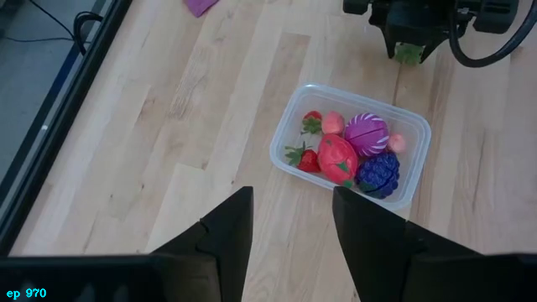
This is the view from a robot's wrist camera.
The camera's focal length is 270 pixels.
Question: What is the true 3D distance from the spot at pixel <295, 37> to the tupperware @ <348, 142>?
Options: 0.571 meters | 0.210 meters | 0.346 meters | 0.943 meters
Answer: 0.210 meters

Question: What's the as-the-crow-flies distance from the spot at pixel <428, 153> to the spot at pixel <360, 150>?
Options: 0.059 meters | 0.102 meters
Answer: 0.102 meters

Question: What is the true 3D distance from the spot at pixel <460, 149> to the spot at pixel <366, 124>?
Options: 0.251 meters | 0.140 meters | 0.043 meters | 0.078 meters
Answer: 0.140 meters

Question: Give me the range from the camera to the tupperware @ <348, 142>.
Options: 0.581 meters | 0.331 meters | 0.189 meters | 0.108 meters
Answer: 0.331 meters

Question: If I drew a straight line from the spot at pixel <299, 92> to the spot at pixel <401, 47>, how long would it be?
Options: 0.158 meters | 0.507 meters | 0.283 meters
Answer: 0.158 meters

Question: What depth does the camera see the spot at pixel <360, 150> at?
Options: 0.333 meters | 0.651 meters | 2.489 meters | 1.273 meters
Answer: 0.333 meters

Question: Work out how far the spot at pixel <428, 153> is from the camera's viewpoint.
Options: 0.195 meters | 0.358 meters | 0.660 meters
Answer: 0.358 meters

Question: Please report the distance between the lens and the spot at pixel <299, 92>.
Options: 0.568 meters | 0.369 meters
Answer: 0.369 meters

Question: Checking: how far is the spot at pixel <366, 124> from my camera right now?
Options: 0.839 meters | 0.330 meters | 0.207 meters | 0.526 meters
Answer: 0.330 meters

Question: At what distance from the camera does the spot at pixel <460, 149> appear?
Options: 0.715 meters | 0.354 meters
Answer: 0.354 meters

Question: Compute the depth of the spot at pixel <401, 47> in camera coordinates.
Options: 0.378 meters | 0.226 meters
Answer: 0.378 meters

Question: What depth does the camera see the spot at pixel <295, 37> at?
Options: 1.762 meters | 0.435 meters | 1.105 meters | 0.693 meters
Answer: 0.435 meters

